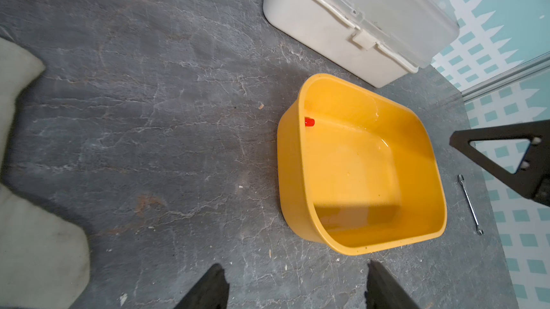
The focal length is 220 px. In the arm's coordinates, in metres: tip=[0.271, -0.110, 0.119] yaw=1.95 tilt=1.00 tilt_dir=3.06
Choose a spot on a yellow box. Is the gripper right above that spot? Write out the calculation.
Yellow box: pixel (361, 190)
Spot straight below the gripper: (219, 263)
Error right in the picture: about 0.184 m
Error up in the picture: about 0.080 m
Picture right, in the arm's axes = (cos(yaw), sin(yaw)) = (cos(1.95), sin(1.95)) = (-0.370, 0.929)
Picture up, in the arm's axes = (-sin(yaw), cos(yaw)) = (-0.929, -0.370)
Move = error right * picture right + error up * picture up = 0.184 * (-0.370, 0.929) + 0.080 * (-0.929, -0.370) = (-0.142, 0.141) m
Goal = tip + move = (0.271, -0.110) + (-0.142, 0.141) = (0.129, 0.031) m
Distance to move = sqrt((-0.142)^2 + 0.141^2) = 0.200 m
Lined up (within 0.02 m)? 0.200 >= 0.02, so no
